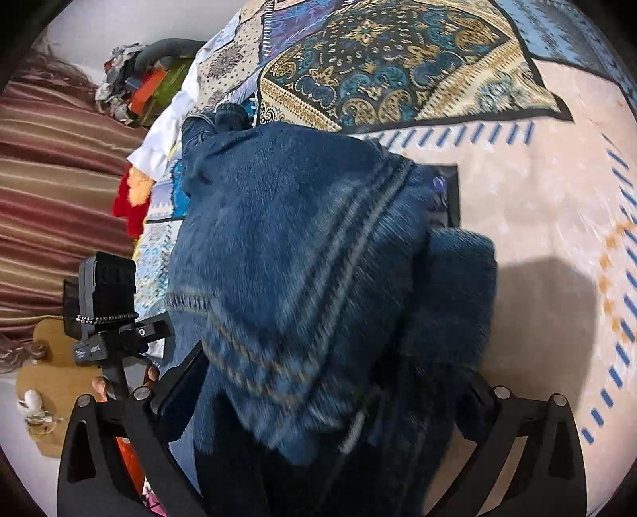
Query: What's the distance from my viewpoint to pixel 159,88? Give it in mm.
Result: 895 mm
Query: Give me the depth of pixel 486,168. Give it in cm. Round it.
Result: 9 cm
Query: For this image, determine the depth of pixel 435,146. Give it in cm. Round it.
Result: 11 cm
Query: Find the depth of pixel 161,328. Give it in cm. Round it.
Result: 17 cm
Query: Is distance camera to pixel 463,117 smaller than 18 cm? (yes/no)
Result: yes
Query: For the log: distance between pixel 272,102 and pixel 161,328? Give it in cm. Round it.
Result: 22 cm
